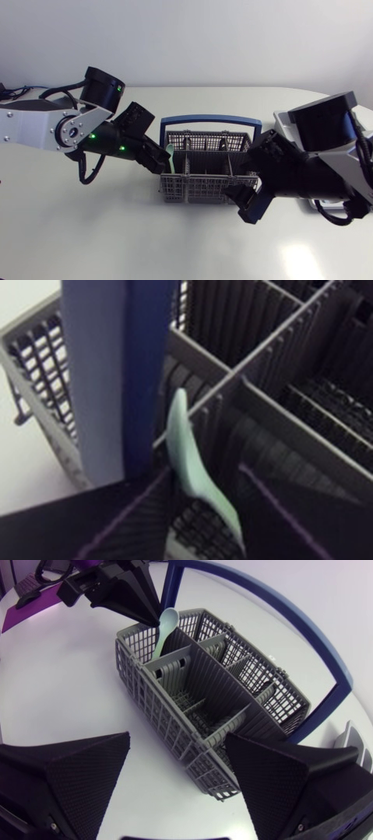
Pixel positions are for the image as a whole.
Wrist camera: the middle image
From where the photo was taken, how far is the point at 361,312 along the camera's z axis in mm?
207

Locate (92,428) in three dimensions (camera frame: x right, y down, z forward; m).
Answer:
(-0.020, 0.002, 0.088)

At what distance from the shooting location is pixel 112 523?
2.61 inches

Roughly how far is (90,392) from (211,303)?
153 millimetres

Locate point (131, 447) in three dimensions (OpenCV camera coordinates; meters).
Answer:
(-0.011, 0.006, 0.085)

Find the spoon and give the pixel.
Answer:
[193, 454]

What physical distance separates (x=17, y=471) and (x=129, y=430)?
0.191 m

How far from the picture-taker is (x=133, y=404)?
7.3 cm

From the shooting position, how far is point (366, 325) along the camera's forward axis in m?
0.210

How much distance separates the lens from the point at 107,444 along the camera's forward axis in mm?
88

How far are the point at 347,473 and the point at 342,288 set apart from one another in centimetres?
9.5

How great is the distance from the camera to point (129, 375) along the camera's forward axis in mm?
66

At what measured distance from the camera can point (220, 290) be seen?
0.207m

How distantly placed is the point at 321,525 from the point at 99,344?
44 millimetres

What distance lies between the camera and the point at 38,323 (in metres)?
0.160
